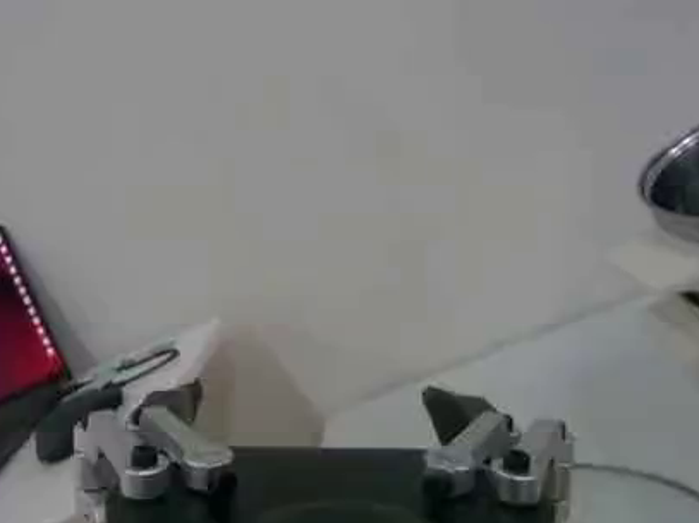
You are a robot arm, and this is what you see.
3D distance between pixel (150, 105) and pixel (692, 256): 23.8 in
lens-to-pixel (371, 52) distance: 26.1 in
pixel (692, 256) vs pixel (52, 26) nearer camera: pixel (692, 256)
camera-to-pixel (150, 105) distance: 27.7 in
